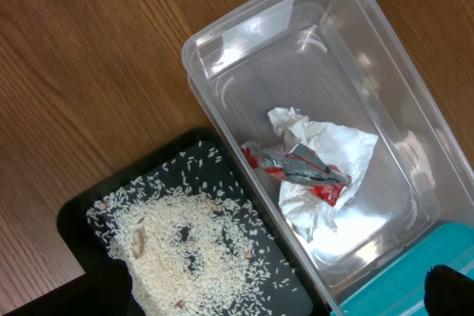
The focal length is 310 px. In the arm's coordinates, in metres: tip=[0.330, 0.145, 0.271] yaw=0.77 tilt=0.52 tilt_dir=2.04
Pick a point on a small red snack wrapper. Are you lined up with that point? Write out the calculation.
Small red snack wrapper: at (296, 167)
Going straight down, the gripper lands at: (240, 205)
Error right in the image: about 0.047 m
Error up in the image: about 0.042 m
Image right, in the arm's axes = (cos(yaw), sin(yaw)) = (cos(0.77), sin(0.77)) = (0.718, 0.696)
Image up, in the arm's axes = (-sin(yaw), cos(yaw)) = (-0.696, 0.718)
Move = error right * image right + error up * image up = 0.047 * (0.718, 0.696) + 0.042 * (-0.696, 0.718) = (0.005, 0.063) m
Target = tip + move = (0.330, 0.145) + (0.005, 0.063) = (0.335, 0.208) m
Distance to move = sqrt(0.005^2 + 0.063^2) = 0.063 m
Lined up (within 0.02 m)? 0.063 >= 0.02, so no
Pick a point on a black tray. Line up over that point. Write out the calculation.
Black tray: at (76, 230)
Going straight down, the gripper lands at: (240, 205)
Error right in the image: about -0.180 m
Error up in the image: about -0.028 m
Image right, in the arm's axes = (cos(yaw), sin(yaw)) = (cos(0.77), sin(0.77)) = (0.718, 0.696)
Image up, in the arm's axes = (-sin(yaw), cos(yaw)) = (-0.696, 0.718)
Move = error right * image right + error up * image up = -0.180 * (0.718, 0.696) + (-0.028) * (-0.696, 0.718) = (-0.110, -0.145) m
Target = tip + move = (0.330, 0.145) + (-0.110, -0.145) = (0.220, 0.000) m
Distance to move = sqrt((-0.110)^2 + (-0.145)^2) = 0.182 m
Lined up before the move (within 0.02 m)? 0.182 >= 0.02, so no
